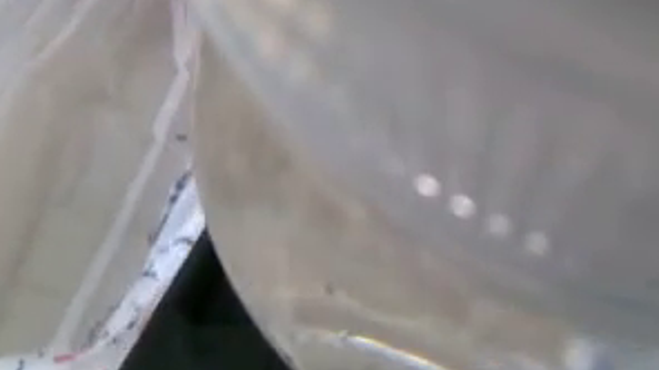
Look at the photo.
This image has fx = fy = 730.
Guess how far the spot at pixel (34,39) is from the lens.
about 458 mm

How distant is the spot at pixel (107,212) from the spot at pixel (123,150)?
about 43 mm

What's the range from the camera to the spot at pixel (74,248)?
about 457 mm

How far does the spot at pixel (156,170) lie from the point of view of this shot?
about 473 mm

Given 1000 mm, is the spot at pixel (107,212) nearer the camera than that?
yes

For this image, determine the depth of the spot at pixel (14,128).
about 472 mm

